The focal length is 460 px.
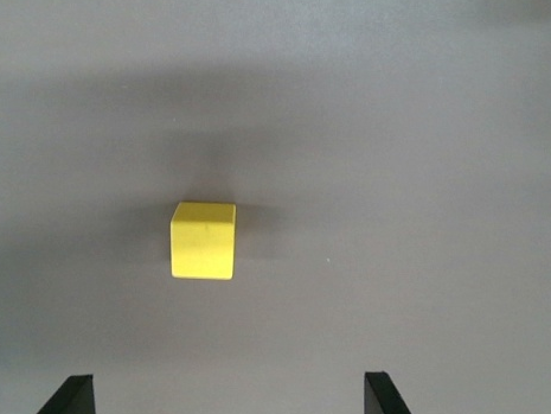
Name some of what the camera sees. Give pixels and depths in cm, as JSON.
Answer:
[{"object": "block", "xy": [204, 241], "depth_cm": 36.1}]

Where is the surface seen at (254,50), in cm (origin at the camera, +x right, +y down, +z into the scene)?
(-1.7, -12.2, 36.0)

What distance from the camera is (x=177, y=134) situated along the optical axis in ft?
1.253

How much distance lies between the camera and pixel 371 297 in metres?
0.438

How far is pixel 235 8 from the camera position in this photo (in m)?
0.349

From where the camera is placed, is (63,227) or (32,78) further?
(63,227)

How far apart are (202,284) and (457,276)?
9.45 inches

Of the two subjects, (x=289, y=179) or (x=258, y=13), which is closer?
(x=258, y=13)

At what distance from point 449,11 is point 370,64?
69 mm

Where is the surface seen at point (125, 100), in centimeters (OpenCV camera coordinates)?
(-12.3, -8.7, 37.1)

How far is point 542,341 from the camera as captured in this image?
1.502 ft

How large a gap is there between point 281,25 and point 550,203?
0.278 metres

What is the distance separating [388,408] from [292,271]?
0.304 metres

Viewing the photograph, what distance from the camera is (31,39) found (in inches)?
13.92

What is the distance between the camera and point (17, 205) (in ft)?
1.316

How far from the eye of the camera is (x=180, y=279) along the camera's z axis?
430 millimetres

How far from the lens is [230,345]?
45.6cm

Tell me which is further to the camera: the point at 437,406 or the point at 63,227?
the point at 437,406
